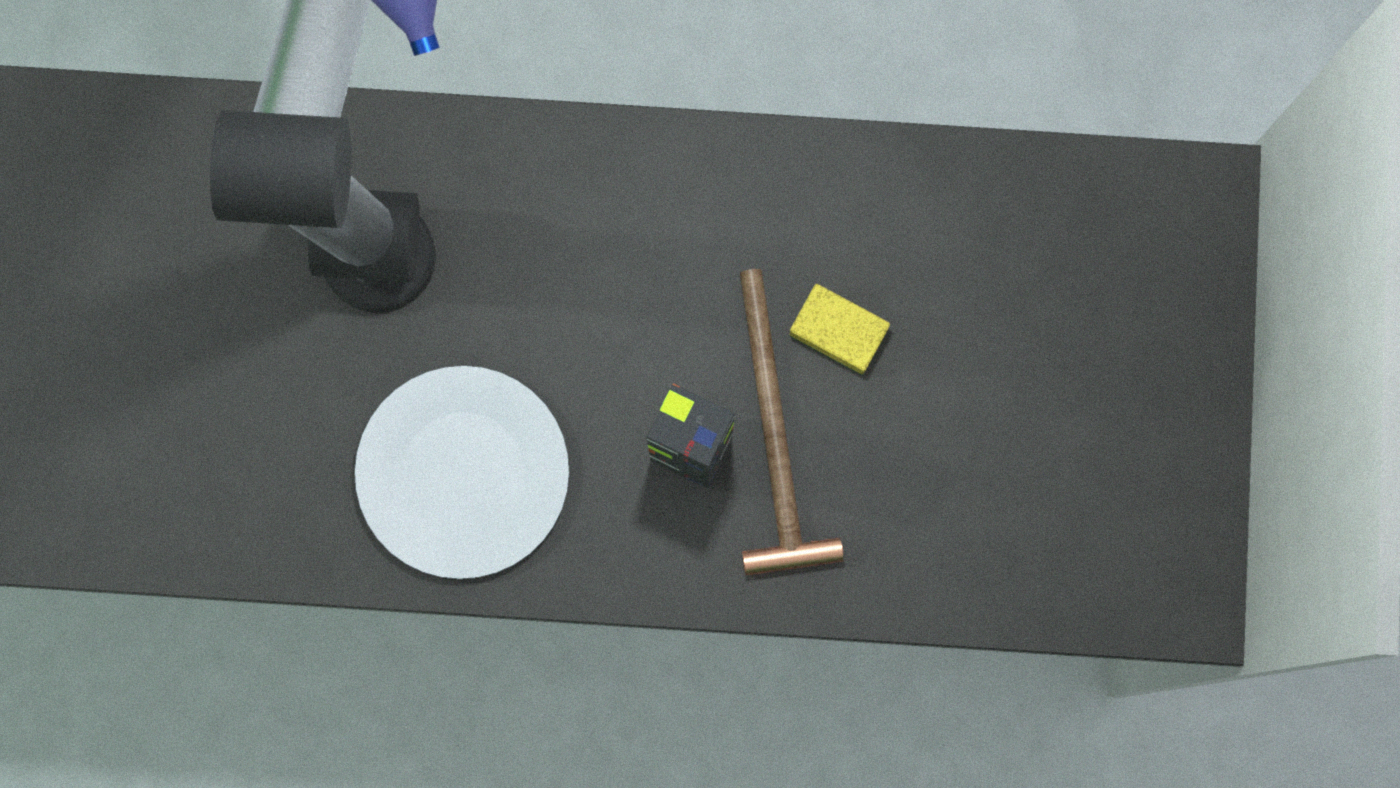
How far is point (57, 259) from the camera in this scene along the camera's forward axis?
2.869m

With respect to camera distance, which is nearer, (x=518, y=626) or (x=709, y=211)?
(x=709, y=211)

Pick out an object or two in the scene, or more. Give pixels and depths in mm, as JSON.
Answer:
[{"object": "plate", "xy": [461, 472], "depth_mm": 2830}, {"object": "sponge", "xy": [839, 329], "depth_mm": 2821}]

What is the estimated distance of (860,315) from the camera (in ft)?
9.263

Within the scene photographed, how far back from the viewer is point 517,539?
281.0 cm

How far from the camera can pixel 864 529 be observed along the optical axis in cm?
282.5

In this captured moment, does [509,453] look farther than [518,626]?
No

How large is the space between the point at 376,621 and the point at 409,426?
97.8cm

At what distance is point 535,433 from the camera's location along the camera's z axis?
9.281 feet

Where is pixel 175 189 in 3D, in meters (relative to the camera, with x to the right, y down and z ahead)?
(-0.602, -0.235, 2.881)

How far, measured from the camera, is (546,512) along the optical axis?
281.2cm

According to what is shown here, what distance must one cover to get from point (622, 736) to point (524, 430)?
1.013 m

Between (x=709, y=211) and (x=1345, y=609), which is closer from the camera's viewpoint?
(x=1345, y=609)

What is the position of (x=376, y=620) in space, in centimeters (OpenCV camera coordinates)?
(-48.4, 33.9, 375.1)

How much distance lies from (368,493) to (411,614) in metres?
0.964

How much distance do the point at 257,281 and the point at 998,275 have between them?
846mm

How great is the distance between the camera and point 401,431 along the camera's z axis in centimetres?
283.1

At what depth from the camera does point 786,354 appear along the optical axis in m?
2.854
